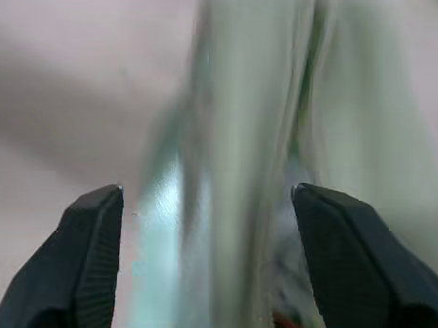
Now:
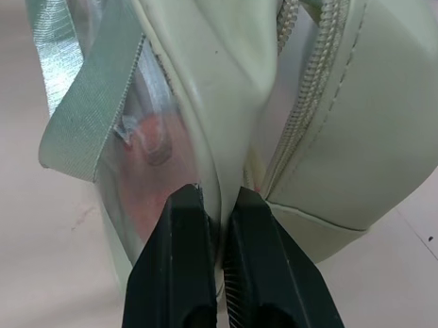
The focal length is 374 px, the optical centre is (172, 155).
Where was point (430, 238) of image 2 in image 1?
out of view
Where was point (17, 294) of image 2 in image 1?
out of view
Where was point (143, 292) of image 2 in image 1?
on the gripper
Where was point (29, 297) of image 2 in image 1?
out of view
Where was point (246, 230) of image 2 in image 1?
on the gripper
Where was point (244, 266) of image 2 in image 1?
on the gripper
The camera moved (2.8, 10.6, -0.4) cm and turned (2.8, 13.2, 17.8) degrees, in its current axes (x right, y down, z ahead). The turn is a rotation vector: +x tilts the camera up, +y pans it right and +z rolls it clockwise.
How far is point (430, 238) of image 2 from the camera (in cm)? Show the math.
Match in image 1: out of view, so can't triangulate
Depth by eye ≈ 22.2 cm
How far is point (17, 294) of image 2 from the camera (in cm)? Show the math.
Match in image 1: out of view, so can't triangulate
Depth by eye ≈ 17.8 cm
